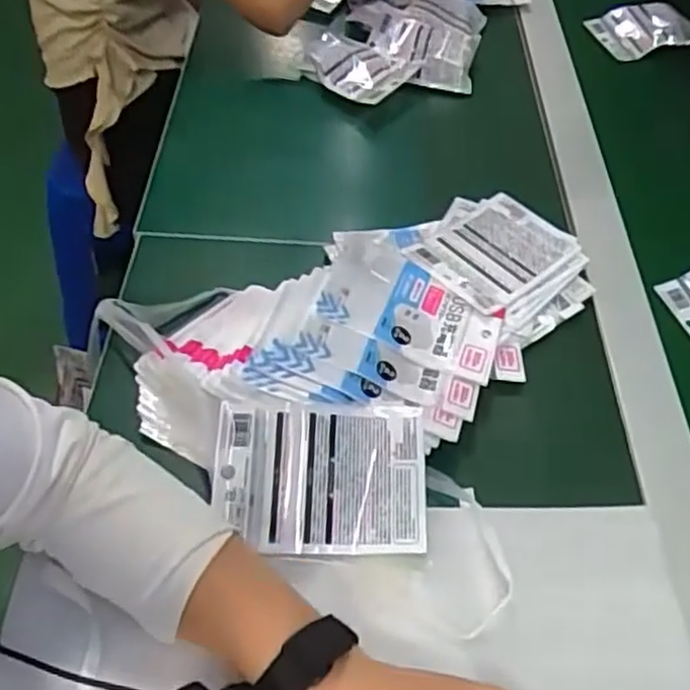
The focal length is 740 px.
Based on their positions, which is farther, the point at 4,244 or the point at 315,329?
the point at 4,244

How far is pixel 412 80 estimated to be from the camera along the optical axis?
804 mm

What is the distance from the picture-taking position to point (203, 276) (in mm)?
683

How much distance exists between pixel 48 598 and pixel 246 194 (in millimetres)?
627

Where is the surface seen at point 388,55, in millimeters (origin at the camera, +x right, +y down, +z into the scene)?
(49, -325, 818)

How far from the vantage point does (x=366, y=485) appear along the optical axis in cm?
49.3

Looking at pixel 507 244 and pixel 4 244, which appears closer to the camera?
pixel 507 244

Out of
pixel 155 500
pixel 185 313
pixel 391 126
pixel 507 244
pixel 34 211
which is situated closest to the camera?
pixel 155 500

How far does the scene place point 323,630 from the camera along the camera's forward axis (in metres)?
0.388

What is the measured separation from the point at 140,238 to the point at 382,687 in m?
0.436

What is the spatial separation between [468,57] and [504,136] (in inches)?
3.85

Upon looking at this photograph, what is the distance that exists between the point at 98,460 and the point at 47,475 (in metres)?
0.037

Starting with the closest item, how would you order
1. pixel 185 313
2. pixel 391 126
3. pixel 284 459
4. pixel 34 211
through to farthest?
pixel 284 459, pixel 185 313, pixel 391 126, pixel 34 211

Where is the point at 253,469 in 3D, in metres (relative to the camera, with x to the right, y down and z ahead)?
(-0.059, 0.082, 0.497)

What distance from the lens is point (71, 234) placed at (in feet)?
3.767

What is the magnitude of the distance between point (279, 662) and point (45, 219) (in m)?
0.942

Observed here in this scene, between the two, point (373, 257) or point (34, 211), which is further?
point (34, 211)

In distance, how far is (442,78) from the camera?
0.808m

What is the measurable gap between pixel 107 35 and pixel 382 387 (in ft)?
2.181

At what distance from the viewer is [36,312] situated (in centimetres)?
123.3

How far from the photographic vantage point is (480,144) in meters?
0.844

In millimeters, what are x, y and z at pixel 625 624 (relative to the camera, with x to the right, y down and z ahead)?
(172, 171, 450)

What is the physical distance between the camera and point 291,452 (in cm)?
49.6
